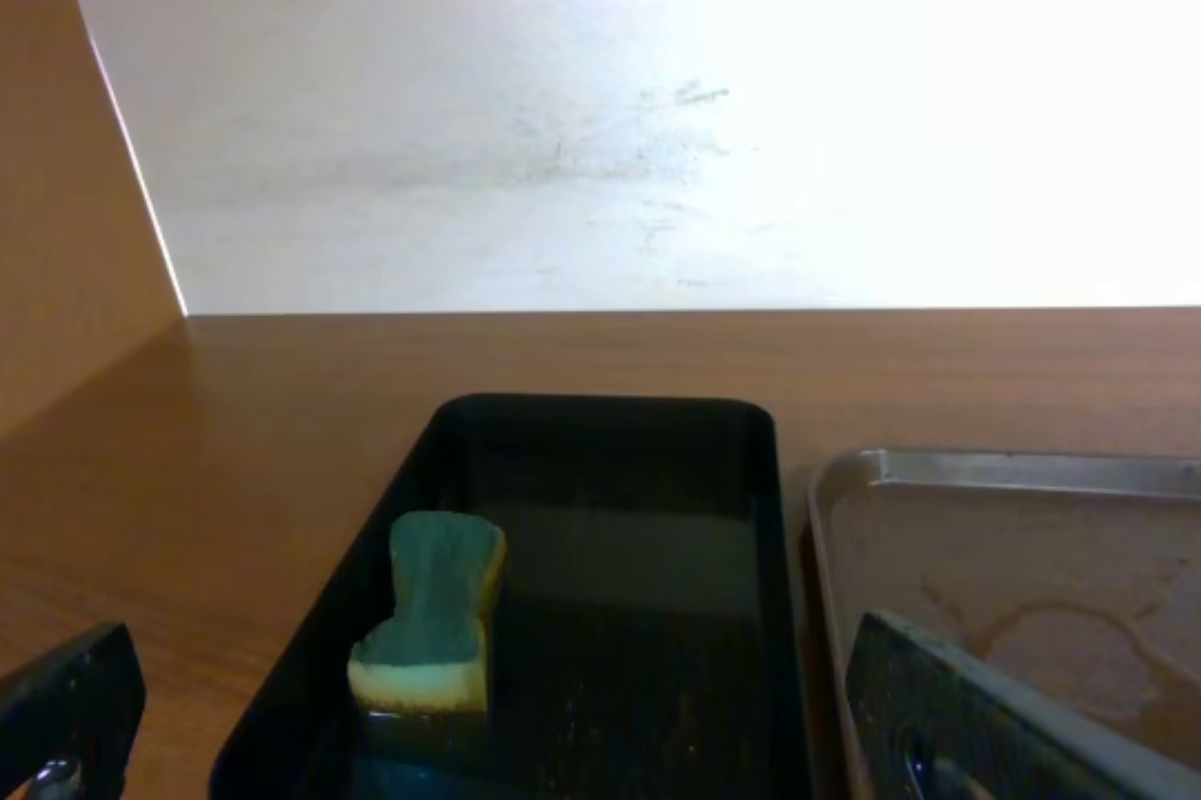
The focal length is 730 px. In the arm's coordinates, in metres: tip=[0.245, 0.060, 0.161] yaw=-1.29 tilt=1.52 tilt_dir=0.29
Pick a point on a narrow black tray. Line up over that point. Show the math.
Narrow black tray: pixel (623, 485)
Going straight down, the gripper lands: below the picture
Gap right in the picture ~ 0.050 m
Gap up in the picture ~ 0.268 m
Picture right, in the arm's axes = (cos(yaw), sin(yaw)) = (cos(-1.29), sin(-1.29)) = (0.277, -0.961)
Picture up, in the arm's axes = (-sin(yaw), cos(yaw)) = (0.961, 0.277)
Move = gap right * picture right + gap up * picture up = 0.050 * (0.277, -0.961) + 0.268 * (0.961, 0.277) = (0.271, 0.026) m
Goal = tip + move = (0.245, 0.060) + (0.271, 0.026) = (0.516, 0.086) m
Length of the move = sqrt(0.271**2 + 0.026**2) = 0.272 m
Already lined up (within 0.02 m)? 0.272 >= 0.02, so no
